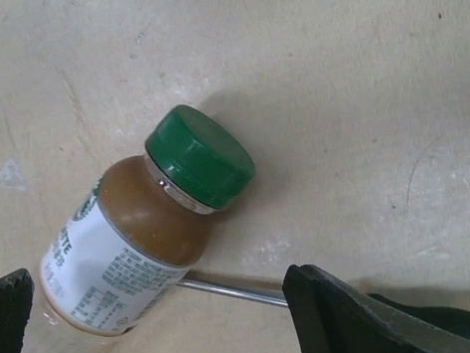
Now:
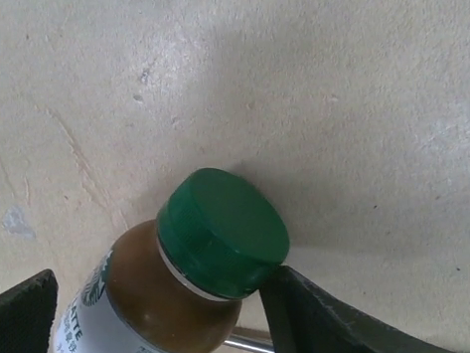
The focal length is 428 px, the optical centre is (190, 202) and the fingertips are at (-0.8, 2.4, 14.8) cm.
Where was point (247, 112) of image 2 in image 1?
[222, 68]
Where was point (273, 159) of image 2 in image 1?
[243, 109]
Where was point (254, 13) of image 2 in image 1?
out of view
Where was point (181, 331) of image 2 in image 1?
[162, 234]
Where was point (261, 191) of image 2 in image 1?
[234, 137]
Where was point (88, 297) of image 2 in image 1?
[79, 213]
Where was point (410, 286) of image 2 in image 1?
[356, 225]
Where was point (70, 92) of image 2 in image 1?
[75, 52]
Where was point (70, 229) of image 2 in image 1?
[61, 180]
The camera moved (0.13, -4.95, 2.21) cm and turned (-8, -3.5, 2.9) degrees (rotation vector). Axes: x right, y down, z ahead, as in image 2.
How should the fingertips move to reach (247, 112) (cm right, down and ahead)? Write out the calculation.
Match in image 1: (222, 68)
Lens distortion: small
With the camera's turn undone = (222, 68) rotated by (8, 3.5, -2.9) degrees = (242, -4)
Shift in y = -4 - 112 = -116 px
Pixels from centre = -4 - 202 = -206 px
Depth = (focal length * move down - pixels from centre * move ahead) / shift = (428 * (-4.95) - (-206) * 2.21) / (-116) = (-2118.6 - (-455.26)) / (-116) = -1663.34 / (-116) = 14.3 cm
Right of the camera = (x - centre x) * depth / focal length = (247 - 190) * 14.3 / 428 = 1.9 cm
Down from the camera = (y - centre y) * depth / focal length = (112 - 202) * 14.3 / 428 = -3.0 cm
From the fingertips = (right, down, depth) - fingertips = (1.9, -3.0, 14.3) - (-0.8, 2.4, 14.8) = (2.7, -5.4, -0.5) cm
Would the fingertips close on that exact spot? no
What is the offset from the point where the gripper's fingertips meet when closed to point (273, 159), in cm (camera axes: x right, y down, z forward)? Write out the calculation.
Match in image 1: (243, 109)
Lens distortion: small
With the camera's turn undone = (243, 109) rotated by (8, 3.5, -2.9) degrees = (266, 39)
Shift in y = 39 - 159 = -120 px
Pixels from centre = 39 - 202 = -163 px
Depth = (focal length * move down - pixels from centre * move ahead) / shift = (428 * (-4.95) - (-163) * 2.21) / (-120) = (-2118.6 - (-360.23)) / (-120) = -1758.37 / (-120) = 14.7 cm
Right of the camera = (x - centre x) * depth / focal length = (273 - 190) * 14.7 / 428 = 2.9 cm
Down from the camera = (y - centre y) * depth / focal length = (159 - 202) * 14.7 / 428 = -1.5 cm
From the fingertips = (right, down, depth) - fingertips = (2.9, -1.5, 14.7) - (-0.8, 2.4, 14.8) = (3.7, -3.9, -0.1) cm
Would the fingertips close on that exact spot? no
